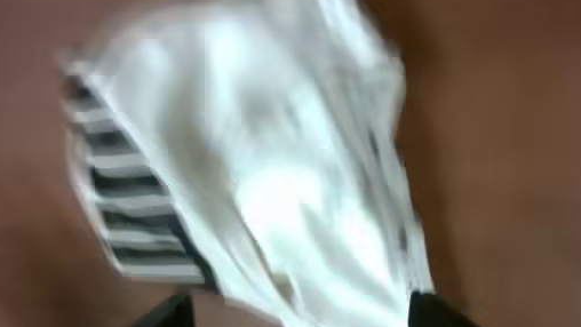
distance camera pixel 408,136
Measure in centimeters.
It's roughly 21 centimeters from the lens.

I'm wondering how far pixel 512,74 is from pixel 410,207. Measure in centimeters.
Close to 9 centimeters.

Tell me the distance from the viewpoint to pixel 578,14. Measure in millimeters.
It's 169 millimeters away.

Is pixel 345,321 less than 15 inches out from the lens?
Yes

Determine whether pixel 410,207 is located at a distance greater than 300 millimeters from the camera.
No

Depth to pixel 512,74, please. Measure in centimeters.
It's about 18 centimeters away.

